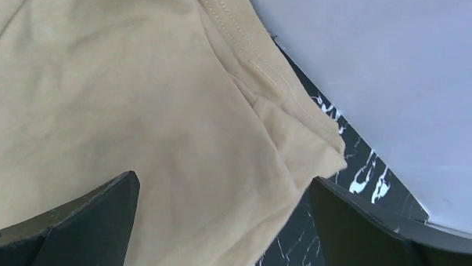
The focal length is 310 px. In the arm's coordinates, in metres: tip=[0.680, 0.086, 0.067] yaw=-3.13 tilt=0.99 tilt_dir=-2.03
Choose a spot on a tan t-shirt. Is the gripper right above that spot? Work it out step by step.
Tan t-shirt: pixel (117, 62)
Going straight down, the gripper lands at: (184, 175)
Offset right in the image ≈ -0.038 m
Offset up in the image ≈ 0.060 m
Image right, in the arm's axes = (cos(yaw), sin(yaw)) = (cos(-3.13), sin(-3.13)) = (-1.000, -0.012)
Image up, in the arm's axes = (-sin(yaw), cos(yaw)) = (0.012, -1.000)
Move = offset right × image right + offset up × image up = -0.038 × (-1.000, -0.012) + 0.060 × (0.012, -1.000) = (0.039, -0.060) m
Target = tip + move = (0.680, 0.086) + (0.039, -0.060) = (0.719, 0.026) m
Length of the move = √(0.039² + (-0.060)²) = 0.072 m
Lined up (within 0.02 m)? 0.072 ≥ 0.02, so no
